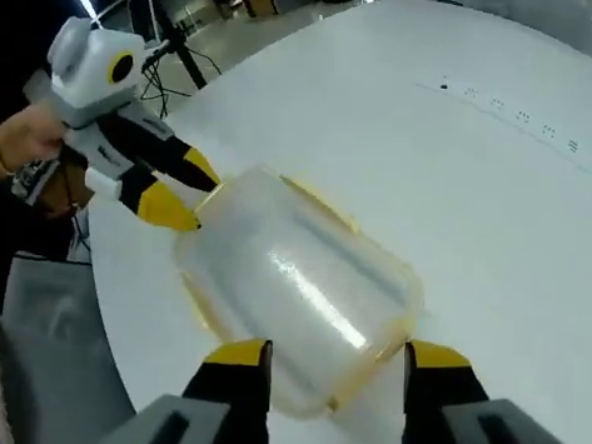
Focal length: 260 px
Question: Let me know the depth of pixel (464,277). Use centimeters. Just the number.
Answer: 18.2

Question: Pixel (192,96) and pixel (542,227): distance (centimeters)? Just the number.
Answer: 70.0

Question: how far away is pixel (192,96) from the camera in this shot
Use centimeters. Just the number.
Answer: 55.7

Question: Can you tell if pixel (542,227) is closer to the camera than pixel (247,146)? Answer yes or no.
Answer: Yes

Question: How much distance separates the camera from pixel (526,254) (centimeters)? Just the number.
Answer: 16.7

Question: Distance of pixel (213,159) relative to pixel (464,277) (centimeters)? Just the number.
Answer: 35.2

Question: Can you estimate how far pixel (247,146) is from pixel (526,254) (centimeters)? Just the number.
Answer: 36.2

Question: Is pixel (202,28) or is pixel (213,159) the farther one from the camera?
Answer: pixel (202,28)

